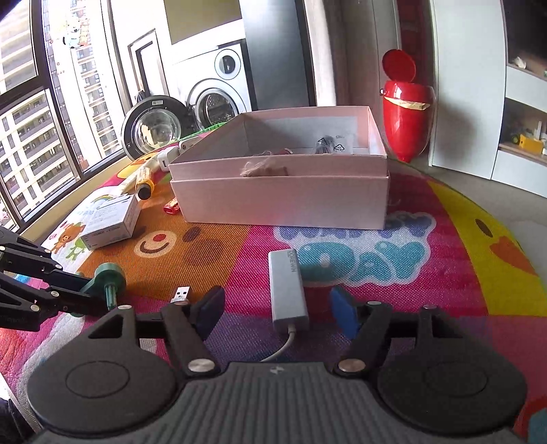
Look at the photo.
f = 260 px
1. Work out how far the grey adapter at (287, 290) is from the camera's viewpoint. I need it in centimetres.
15.4cm
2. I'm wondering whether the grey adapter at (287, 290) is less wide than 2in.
Yes
